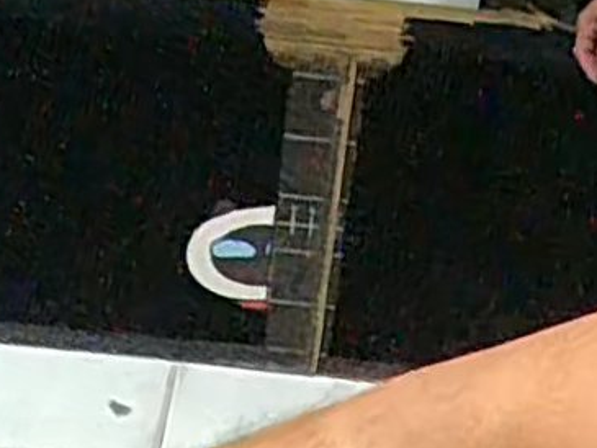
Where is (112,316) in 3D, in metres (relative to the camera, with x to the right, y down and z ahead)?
(-0.311, 0.154, 1.737)

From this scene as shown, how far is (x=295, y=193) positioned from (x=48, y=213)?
15.70 inches

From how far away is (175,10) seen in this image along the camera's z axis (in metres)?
1.47

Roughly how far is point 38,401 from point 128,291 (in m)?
0.22

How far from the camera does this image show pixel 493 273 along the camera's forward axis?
1683 mm

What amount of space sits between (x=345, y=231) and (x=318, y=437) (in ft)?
4.48

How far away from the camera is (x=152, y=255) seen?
1659 mm

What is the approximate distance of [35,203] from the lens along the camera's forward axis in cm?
162.6

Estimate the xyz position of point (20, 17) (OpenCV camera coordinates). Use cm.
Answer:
(-39.5, -29.4, 145.8)

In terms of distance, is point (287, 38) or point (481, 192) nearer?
point (287, 38)

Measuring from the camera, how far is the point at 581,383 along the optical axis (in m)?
0.25

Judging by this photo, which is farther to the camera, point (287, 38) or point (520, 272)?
point (520, 272)

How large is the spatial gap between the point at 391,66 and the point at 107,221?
51.0 cm

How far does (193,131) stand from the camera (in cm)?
154.1

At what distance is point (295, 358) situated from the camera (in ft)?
5.82

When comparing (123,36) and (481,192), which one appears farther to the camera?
(481,192)

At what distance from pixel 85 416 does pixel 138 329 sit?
0.634 ft

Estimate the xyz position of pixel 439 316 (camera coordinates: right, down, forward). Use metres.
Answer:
(0.226, 0.148, 1.688)

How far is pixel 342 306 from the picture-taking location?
1686 mm

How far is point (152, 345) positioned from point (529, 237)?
2.141 ft

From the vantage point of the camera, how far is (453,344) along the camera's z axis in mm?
1758
